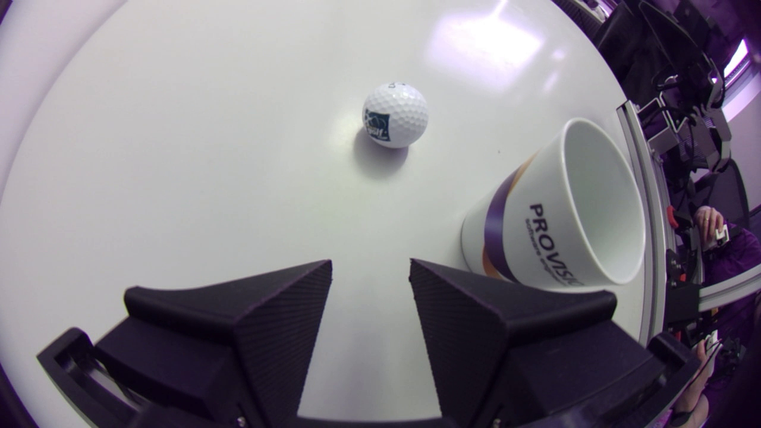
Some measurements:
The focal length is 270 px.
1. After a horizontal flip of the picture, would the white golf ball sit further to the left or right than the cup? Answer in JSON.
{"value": "right"}
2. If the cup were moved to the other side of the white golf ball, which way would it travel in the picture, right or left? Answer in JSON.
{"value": "left"}
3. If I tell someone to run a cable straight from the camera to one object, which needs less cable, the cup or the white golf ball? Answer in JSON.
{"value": "the cup"}
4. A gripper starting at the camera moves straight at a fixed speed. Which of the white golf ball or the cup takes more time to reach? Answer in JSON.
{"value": "the white golf ball"}
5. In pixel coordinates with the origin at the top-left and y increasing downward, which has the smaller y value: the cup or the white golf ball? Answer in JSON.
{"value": "the white golf ball"}
